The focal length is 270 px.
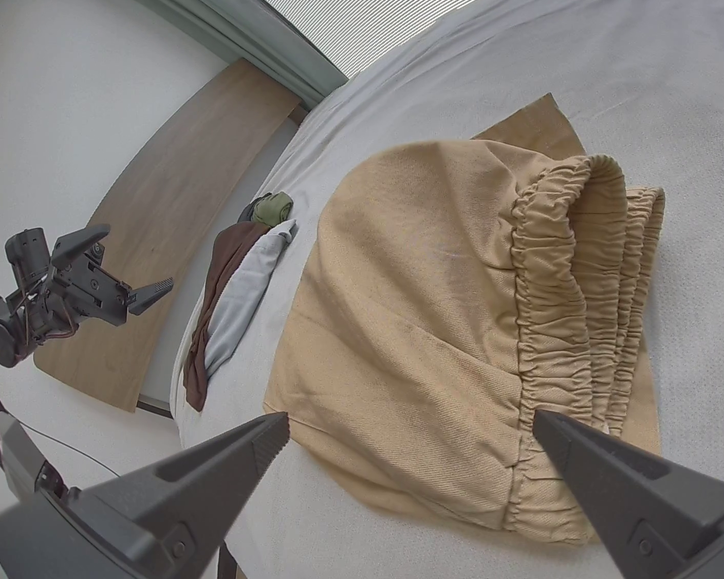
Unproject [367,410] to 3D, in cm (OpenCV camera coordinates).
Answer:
(0.1, 5.6, 11.8)

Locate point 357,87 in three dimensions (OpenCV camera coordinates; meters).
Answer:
(-0.037, -0.674, 0.765)

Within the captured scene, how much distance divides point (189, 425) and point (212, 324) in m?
0.24

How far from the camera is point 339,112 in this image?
27.32 inches

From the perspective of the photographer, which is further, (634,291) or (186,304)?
(186,304)

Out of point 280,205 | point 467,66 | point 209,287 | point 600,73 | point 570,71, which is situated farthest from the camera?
point 209,287

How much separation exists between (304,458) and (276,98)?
4.765ft

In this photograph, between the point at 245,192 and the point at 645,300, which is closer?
the point at 645,300

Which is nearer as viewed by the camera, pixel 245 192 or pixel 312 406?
pixel 312 406

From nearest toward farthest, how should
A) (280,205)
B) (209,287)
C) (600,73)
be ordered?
1. (600,73)
2. (280,205)
3. (209,287)

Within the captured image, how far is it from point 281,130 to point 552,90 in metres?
1.27

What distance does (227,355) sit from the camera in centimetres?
43.0

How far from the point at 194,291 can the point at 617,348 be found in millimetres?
1074

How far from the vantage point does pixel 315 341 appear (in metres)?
0.17

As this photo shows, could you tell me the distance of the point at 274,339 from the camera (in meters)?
0.33

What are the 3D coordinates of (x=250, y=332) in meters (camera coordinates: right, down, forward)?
(-0.176, 0.066, 0.409)

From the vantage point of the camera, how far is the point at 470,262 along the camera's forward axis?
0.12 metres

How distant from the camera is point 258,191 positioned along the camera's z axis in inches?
38.18

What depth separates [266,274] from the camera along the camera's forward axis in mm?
433

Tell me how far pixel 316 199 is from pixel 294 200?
132 millimetres

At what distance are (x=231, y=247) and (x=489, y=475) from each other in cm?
60.6

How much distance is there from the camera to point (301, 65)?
100.2 cm

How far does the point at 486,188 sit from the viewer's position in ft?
0.39
